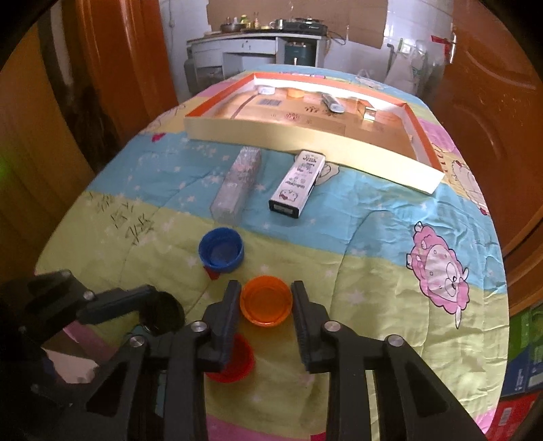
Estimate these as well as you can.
What gripper opening do I need for the white box seen at x=299, y=185 in m? Leave out the unit.
Answer:
0.026
How distant is the cardboard tray seen at x=305, y=139 from the orange cap seen at x=265, y=300 in m? Leave out the unit.
Answer:
0.153
What's the 3D distance the patterned quilt seen at x=390, y=237 to the blue cap seen at x=221, y=250 in m? Leave out the unit.
Answer:
0.130
